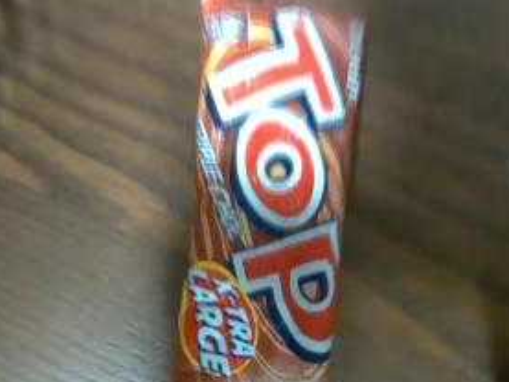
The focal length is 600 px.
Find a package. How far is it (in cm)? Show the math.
Position in the image: (287, 235)
Edge pixels: (187, 270), (335, 288)
Size in pixels = √((335 - 187)² + (288 - 270)²) = 149 px
Physical size ≈ 4.0 cm
Depth = focal length · physical size / size in pixels = 600 · 4.0 / 149 = 16.1 cm
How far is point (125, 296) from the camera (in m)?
0.18
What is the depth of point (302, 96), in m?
0.17
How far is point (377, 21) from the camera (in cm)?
18.3
